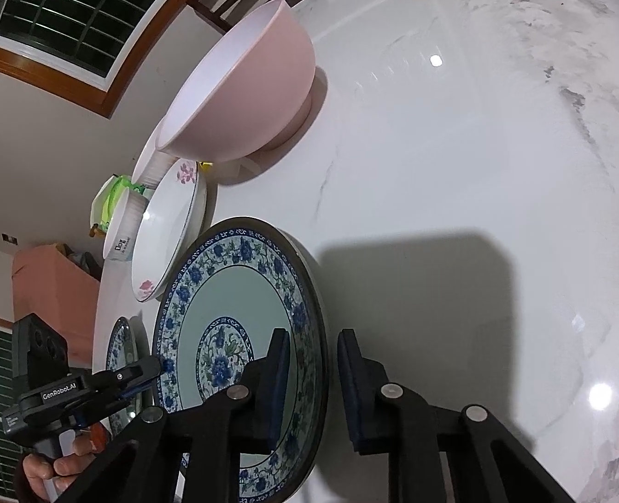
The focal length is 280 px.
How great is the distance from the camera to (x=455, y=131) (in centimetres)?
12.5

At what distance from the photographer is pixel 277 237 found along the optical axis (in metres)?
0.150

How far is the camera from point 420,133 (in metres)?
0.139

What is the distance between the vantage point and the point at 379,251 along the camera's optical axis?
5.33 inches

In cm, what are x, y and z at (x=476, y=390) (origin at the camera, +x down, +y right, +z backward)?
(5.3, 6.5, -8.6)

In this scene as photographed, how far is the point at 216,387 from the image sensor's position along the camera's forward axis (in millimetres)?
176

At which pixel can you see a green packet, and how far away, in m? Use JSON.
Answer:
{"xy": [110, 196], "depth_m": 0.507}

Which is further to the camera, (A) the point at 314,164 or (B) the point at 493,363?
(A) the point at 314,164

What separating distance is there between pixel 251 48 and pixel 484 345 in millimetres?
180

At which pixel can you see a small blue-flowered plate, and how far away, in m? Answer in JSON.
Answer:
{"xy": [230, 316], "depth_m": 0.187}

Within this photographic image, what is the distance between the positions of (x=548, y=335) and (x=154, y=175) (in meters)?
0.402

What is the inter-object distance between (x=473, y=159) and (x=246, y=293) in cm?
15.3

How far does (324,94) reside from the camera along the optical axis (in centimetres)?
20.8

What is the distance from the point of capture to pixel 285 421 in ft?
0.418

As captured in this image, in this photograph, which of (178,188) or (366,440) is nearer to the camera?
(366,440)

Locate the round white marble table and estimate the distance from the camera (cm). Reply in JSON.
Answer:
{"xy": [474, 183], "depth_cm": 11.2}

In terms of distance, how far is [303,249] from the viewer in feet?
0.553

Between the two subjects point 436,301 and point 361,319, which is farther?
point 361,319

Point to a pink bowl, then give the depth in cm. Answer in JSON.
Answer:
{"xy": [243, 90], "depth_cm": 13.9}

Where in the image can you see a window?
(59, 2)

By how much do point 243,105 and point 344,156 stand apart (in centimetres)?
6.9

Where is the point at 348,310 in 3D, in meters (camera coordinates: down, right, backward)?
(0.029, 0.019, -0.136)
